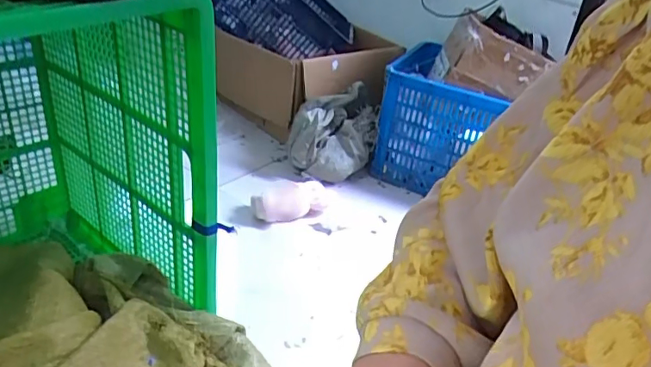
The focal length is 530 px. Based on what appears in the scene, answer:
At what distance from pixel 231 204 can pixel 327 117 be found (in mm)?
400

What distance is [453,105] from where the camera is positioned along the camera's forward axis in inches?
58.67

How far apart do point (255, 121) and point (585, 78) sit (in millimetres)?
1740

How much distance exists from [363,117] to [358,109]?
0.029 meters

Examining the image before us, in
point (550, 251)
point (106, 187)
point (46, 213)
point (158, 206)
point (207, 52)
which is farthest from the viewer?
point (46, 213)

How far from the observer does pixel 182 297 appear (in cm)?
103.4

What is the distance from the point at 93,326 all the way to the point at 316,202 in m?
0.741

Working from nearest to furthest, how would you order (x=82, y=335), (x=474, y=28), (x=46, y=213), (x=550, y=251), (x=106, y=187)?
1. (x=550, y=251)
2. (x=82, y=335)
3. (x=106, y=187)
4. (x=46, y=213)
5. (x=474, y=28)

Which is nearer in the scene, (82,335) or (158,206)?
(82,335)

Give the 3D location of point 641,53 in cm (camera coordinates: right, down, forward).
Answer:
(12.8, -5.3, 21.5)

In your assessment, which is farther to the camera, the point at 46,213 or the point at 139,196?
the point at 46,213

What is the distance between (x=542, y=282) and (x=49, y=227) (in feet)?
4.263

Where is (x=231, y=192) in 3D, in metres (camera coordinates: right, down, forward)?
(-0.274, 0.026, 1.540)

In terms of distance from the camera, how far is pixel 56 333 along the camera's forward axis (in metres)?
0.825

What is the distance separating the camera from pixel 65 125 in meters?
1.151

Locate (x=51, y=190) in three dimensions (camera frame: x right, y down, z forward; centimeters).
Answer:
(-64.4, 1.7, 124.5)

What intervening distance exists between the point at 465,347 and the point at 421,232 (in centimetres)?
8.8

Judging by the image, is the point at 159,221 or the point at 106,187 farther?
the point at 106,187

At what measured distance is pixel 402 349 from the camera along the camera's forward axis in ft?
0.889

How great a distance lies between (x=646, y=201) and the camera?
0.656 ft

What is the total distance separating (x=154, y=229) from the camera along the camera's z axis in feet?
3.408

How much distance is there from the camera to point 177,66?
79.8 centimetres

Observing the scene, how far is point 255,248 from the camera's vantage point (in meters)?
1.448
